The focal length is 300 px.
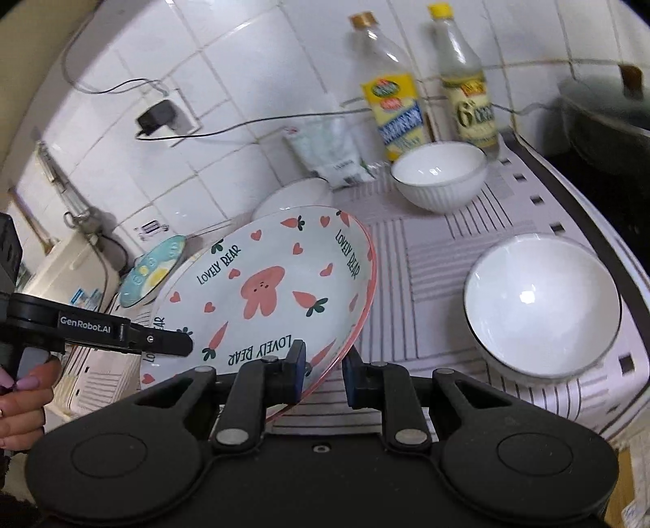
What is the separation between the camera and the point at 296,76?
40.9 centimetres

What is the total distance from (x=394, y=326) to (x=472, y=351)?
78 mm

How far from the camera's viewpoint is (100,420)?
2.05 inches

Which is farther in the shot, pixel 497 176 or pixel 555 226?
pixel 497 176

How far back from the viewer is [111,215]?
2.114 ft

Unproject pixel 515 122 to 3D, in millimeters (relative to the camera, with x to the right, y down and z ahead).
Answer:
(346, -282, 399)

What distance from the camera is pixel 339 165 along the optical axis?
1.503ft

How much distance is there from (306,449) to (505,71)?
0.568 metres

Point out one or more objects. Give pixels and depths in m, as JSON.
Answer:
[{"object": "wide white bowl", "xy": [542, 305], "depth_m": 0.192}]

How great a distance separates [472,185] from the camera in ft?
0.953

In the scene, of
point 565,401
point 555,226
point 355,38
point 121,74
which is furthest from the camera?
point 121,74

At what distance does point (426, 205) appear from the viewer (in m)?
0.333

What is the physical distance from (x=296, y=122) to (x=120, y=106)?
0.378 meters

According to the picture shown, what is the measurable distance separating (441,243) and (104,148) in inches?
27.55

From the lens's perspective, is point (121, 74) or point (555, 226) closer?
point (555, 226)

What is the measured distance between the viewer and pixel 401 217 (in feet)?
1.253

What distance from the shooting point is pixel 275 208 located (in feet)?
1.485

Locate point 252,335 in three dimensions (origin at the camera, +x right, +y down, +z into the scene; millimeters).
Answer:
(-46, 37, 199)
